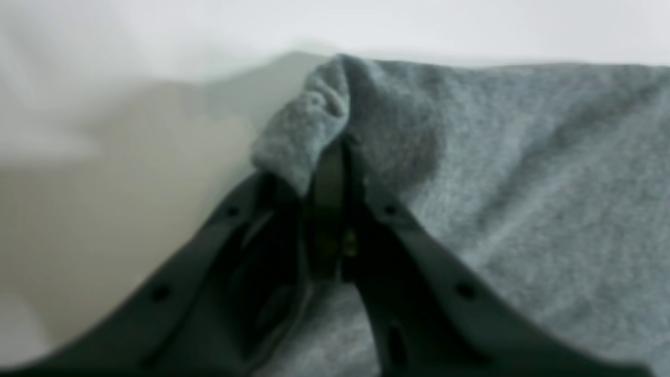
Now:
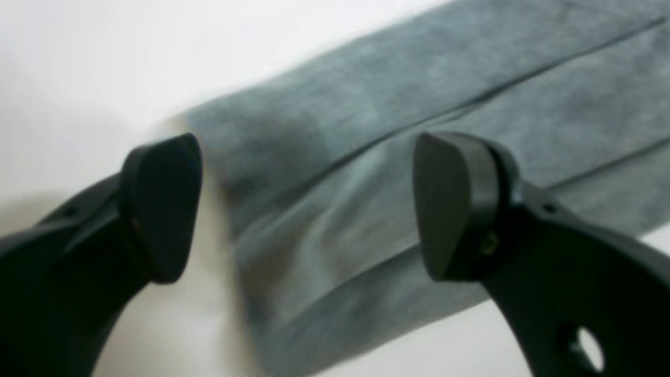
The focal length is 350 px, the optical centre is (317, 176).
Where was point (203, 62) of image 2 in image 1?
out of view
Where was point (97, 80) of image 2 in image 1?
out of view
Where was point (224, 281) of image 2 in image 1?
out of view
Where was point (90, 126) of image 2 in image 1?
out of view
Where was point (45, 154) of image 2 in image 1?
out of view
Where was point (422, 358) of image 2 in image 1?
out of view
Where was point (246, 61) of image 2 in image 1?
out of view
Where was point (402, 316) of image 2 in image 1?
out of view
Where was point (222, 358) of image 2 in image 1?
out of view
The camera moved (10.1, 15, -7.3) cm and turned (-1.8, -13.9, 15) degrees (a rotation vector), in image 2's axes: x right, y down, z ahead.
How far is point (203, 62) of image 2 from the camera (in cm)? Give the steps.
Same point in image 1: out of view, so can't triangulate
Depth by eye ≈ 19.5 cm
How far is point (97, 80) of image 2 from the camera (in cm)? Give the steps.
Same point in image 1: out of view, so can't triangulate
Depth by eye ≈ 19.9 cm
